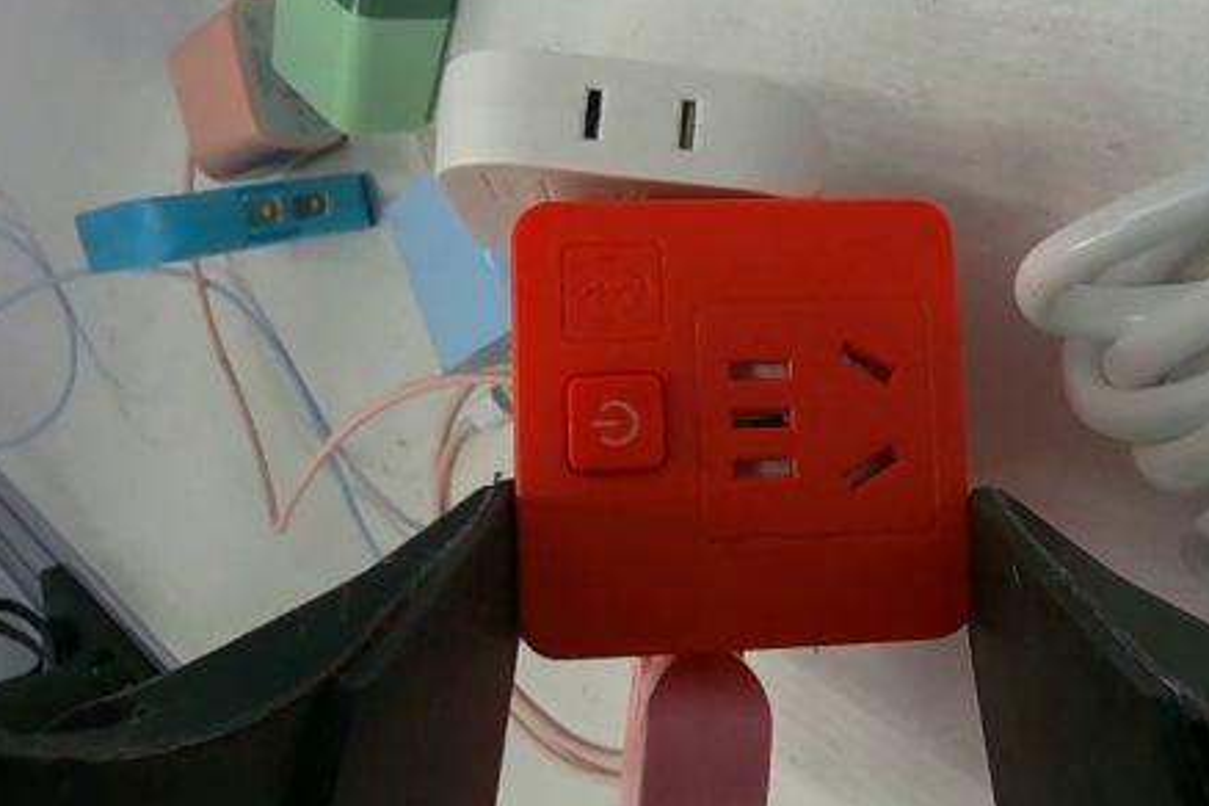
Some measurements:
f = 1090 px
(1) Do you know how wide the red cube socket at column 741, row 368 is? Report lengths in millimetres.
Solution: 56 mm
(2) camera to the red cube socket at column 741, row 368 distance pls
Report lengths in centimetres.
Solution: 13.7 cm
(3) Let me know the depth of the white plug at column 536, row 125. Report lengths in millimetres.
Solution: 147 mm
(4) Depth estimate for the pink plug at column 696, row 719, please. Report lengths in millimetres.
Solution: 133 mm
